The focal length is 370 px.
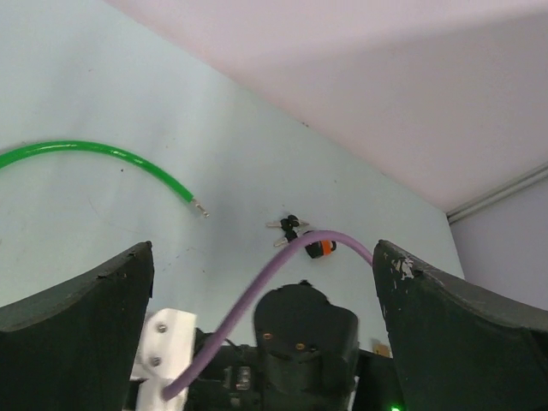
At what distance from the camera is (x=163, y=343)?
232mm

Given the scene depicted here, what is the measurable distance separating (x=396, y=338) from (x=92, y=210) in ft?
1.318

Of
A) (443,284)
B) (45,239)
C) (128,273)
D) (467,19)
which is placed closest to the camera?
(443,284)

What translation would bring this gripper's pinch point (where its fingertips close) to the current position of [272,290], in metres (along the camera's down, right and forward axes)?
(0.041, 0.003, 0.110)

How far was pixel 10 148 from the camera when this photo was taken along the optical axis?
1.334 feet

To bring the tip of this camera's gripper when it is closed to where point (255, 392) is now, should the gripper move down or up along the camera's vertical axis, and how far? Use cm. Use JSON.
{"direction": "down", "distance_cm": 12.3}

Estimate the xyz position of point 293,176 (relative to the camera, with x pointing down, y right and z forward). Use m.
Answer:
(-0.054, 0.036, 0.700)

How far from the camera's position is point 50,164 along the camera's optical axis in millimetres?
426

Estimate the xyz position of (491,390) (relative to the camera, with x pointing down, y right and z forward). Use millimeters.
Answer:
(36, 43, 72)

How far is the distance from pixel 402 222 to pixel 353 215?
18.3cm

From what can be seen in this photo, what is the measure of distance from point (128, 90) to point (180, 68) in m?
0.133

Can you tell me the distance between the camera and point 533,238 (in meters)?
0.896

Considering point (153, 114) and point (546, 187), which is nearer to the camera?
point (153, 114)

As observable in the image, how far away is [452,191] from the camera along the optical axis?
3.262 feet

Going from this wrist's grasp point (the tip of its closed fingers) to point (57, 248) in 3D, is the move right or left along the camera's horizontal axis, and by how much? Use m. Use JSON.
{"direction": "left", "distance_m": 0.227}

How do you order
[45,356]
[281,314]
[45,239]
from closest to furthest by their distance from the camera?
[45,356]
[281,314]
[45,239]

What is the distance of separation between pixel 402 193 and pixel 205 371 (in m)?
0.775

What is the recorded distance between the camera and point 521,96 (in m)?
0.760

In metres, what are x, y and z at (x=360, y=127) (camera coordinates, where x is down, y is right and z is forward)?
(-0.176, 0.195, 0.831)

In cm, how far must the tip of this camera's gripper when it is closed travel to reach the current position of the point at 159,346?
12.6

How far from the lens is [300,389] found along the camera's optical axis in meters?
0.243

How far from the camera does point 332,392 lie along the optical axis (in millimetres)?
245

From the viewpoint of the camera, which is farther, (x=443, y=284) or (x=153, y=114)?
(x=153, y=114)

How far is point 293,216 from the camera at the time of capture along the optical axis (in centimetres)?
63.3

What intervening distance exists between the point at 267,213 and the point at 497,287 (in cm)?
66.9

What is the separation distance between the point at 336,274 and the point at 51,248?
434 millimetres

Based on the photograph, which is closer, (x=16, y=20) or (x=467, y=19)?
(x=16, y=20)
